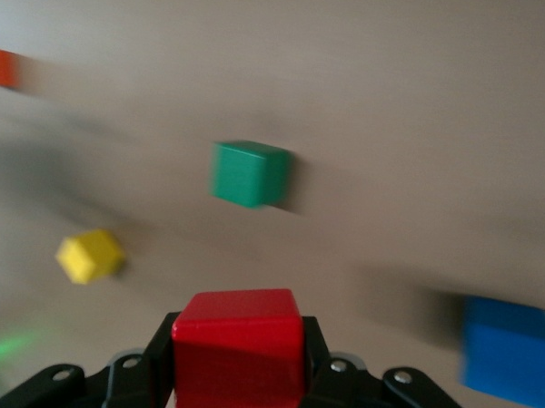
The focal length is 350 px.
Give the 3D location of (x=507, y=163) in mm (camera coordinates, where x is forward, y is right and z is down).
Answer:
(244, 163, -28)

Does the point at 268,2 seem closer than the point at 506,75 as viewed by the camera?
No

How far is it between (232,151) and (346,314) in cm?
18.1

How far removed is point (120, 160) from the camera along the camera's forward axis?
43.9 cm

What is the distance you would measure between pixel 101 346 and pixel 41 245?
0.197m

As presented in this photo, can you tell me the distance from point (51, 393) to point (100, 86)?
419 mm

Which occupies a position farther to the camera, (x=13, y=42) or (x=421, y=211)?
(x=13, y=42)

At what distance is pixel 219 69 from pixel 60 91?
0.896ft

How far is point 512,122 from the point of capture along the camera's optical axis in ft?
0.781

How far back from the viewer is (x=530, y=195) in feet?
0.790

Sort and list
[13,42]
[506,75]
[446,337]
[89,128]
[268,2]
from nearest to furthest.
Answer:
[506,75] → [446,337] → [268,2] → [89,128] → [13,42]

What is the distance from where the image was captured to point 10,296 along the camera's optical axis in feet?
2.194

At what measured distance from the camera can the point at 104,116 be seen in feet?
1.442

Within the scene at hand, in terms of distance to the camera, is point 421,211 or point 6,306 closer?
point 421,211

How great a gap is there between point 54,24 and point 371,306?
1.701 feet

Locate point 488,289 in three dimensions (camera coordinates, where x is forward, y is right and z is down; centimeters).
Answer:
(26.4, 16.2, 6.5)

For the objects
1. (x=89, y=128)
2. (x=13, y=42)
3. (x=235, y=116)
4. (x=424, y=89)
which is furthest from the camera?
(x=13, y=42)

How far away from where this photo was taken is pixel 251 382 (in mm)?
131

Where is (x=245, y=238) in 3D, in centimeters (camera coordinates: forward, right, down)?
(36.6, -2.8, 3.5)

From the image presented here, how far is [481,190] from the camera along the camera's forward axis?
10.02 inches

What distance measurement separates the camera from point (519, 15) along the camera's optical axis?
0.227m

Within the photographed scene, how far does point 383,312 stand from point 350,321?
0.034 m

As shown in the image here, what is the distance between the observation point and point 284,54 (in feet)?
1.011
